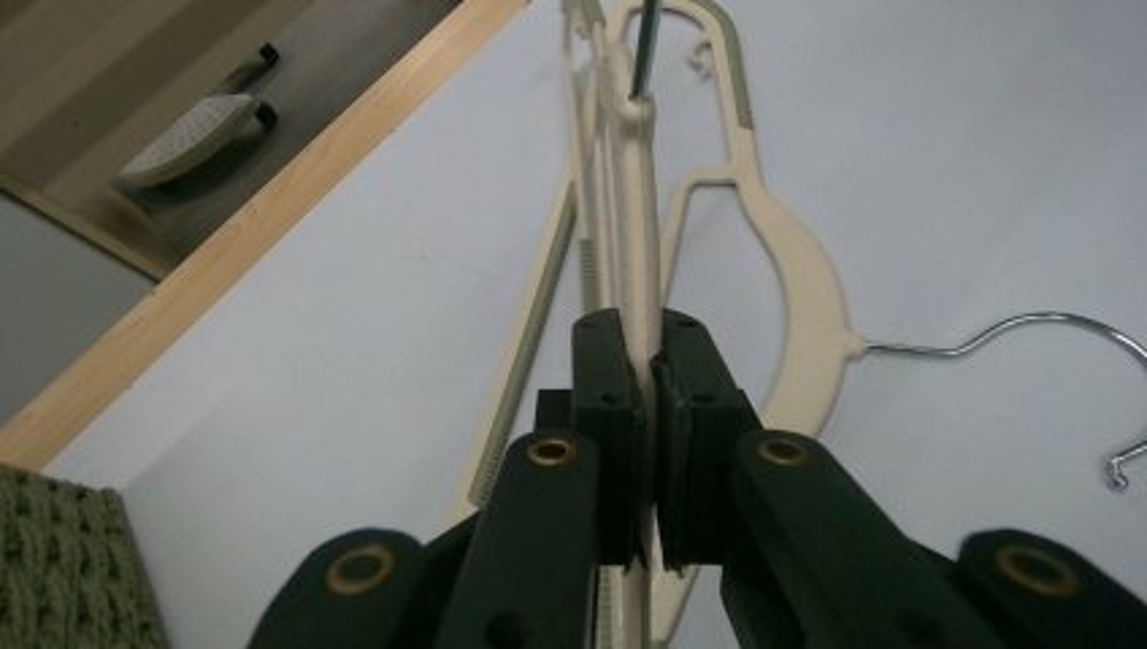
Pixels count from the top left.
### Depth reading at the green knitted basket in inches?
8.4 inches.

